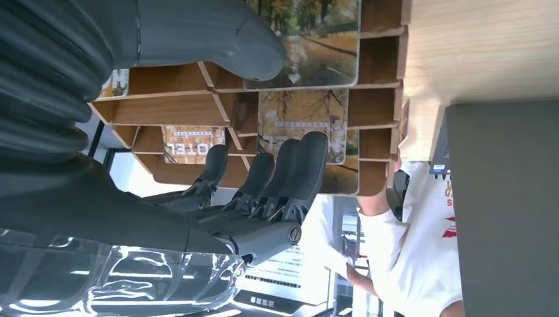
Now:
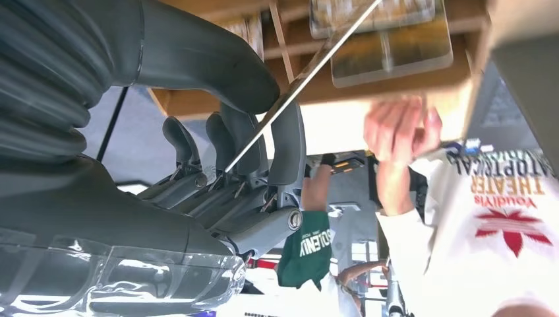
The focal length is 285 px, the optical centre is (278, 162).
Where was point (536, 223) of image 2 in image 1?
hidden
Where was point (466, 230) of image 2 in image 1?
[435, 230]
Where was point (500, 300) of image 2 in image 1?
[454, 294]
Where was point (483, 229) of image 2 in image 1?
[450, 230]
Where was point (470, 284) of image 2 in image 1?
[432, 279]
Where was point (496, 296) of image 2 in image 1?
[452, 290]
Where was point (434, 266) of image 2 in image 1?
[402, 261]
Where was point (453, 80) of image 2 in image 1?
[370, 189]
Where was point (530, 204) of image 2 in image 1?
hidden
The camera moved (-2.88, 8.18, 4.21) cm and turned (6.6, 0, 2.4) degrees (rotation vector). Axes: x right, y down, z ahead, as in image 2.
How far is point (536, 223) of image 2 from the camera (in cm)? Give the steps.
Match in image 1: hidden, so can't triangulate
Estimated depth ≈ 63.5 cm
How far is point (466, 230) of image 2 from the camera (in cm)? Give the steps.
Match in image 1: (435, 230)
Lens distortion: small
Corrected for the turn = (435, 230) rotated by (-6.6, 0, -2.4) degrees = (444, 259)
Shift in y = 259 − 230 = 29 px
Pixels from centre = 259 − 162 = 97 px
Depth = (focal length × move down − pixels from centre × move ahead) ÷ shift = (285 × 8.18 − 97 × 4.21) ÷ 29 = (2331.3 − 408.37) ÷ 29 = 1922.93 ÷ 29 = 66.3 cm
